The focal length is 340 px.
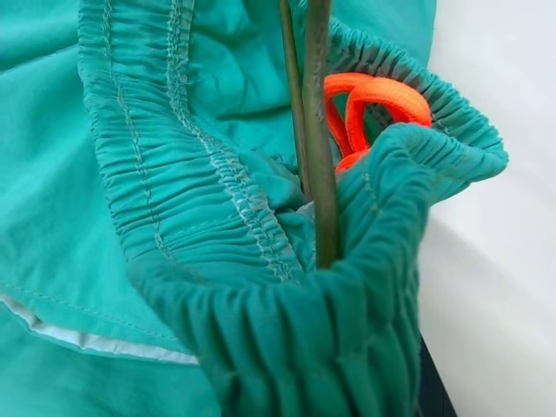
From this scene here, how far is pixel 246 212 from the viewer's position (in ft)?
0.255

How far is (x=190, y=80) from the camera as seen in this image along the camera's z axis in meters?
0.108

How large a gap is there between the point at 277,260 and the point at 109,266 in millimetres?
56

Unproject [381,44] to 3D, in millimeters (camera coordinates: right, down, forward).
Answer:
(28, -43, 90)

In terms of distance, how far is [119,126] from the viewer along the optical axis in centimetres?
8.8

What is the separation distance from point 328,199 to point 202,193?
3.0 cm

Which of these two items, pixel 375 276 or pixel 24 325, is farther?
pixel 24 325

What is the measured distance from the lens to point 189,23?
10.6 centimetres

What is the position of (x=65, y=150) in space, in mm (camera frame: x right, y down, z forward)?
(-66, -18, 107)

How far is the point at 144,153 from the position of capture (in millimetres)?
84

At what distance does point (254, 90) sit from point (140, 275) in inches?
2.95

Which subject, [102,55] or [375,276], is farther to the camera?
[102,55]

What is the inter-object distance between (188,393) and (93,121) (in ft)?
0.253

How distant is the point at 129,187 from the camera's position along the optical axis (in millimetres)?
78

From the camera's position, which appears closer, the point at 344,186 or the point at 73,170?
the point at 344,186

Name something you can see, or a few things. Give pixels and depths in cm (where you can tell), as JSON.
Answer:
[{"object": "orange drawstring", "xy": [373, 96], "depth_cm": 8.9}, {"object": "hanger wire", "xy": [317, 130]}]

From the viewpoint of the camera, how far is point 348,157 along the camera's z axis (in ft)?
0.307

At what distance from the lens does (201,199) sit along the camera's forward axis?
3.11 inches
